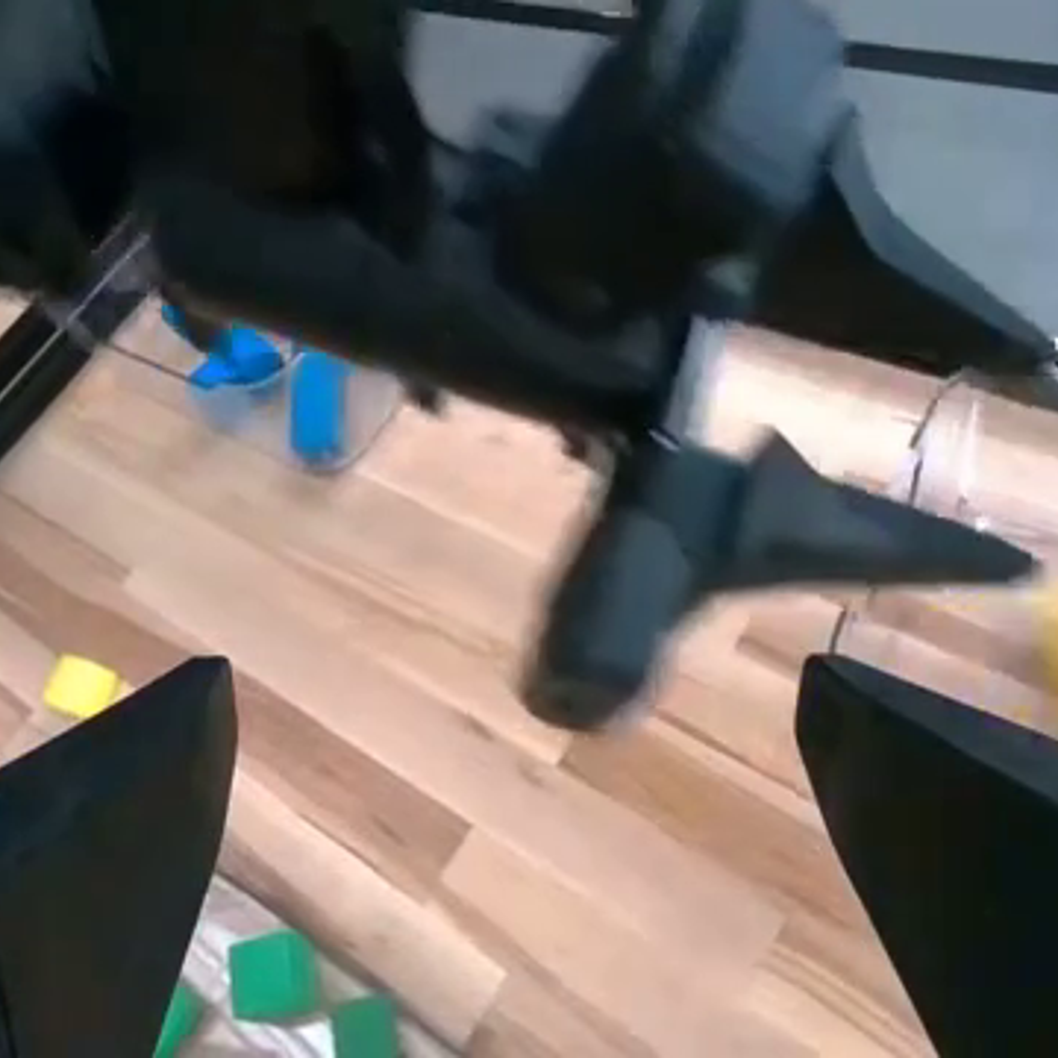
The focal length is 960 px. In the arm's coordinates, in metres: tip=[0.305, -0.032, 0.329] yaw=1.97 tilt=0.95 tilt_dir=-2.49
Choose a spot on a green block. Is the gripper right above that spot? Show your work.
Green block: at (274, 959)
Going straight down, the gripper lands at: (751, 996)
Error right in the image ~ -0.203 m
Error up in the image ~ 0.018 m
Image right, in the arm's axes = (cos(yaw), sin(yaw)) = (cos(1.97), sin(1.97)) = (-0.389, 0.921)
Image up, in the arm's axes = (-sin(yaw), cos(yaw)) = (-0.921, -0.389)
Move = error right * image right + error up * image up = -0.203 * (-0.389, 0.921) + 0.018 * (-0.921, -0.389) = (0.062, -0.194) m
Goal = tip + move = (0.305, -0.032) + (0.062, -0.194) = (0.367, -0.226) m
Length of the move = sqrt(0.062**2 + (-0.194)**2) = 0.204 m
Lined up (within 0.02 m)? 0.204 >= 0.02, so no
